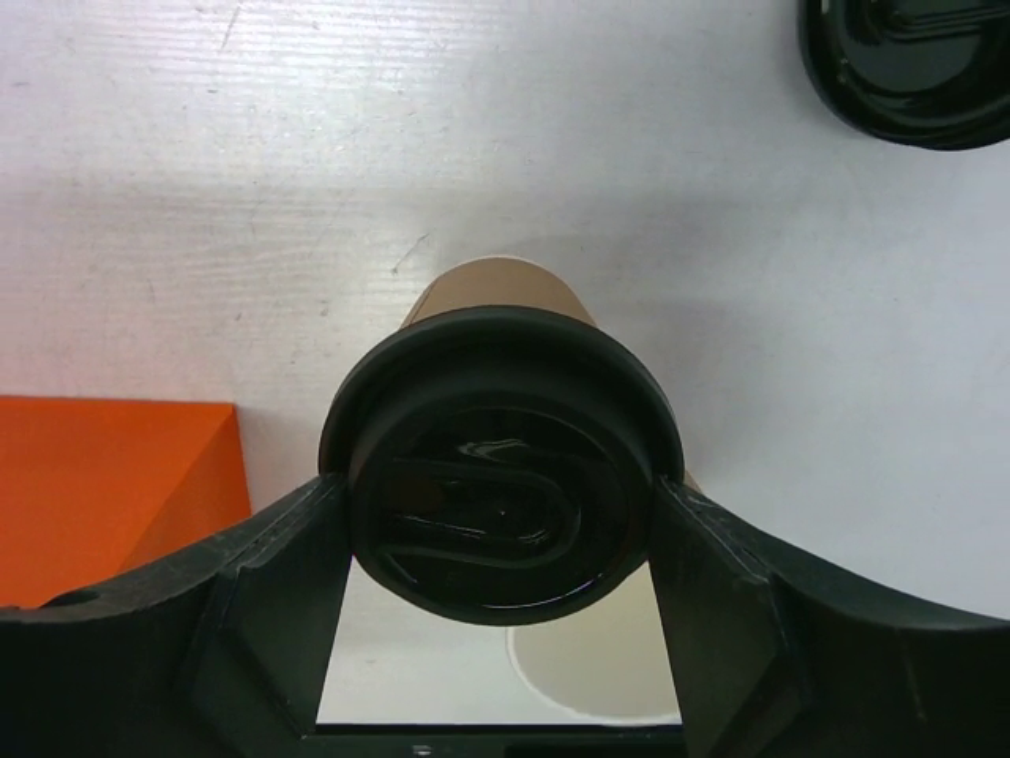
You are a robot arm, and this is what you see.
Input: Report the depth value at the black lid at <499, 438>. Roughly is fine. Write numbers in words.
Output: thirteen centimetres
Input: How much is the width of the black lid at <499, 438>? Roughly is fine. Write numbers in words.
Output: seven centimetres
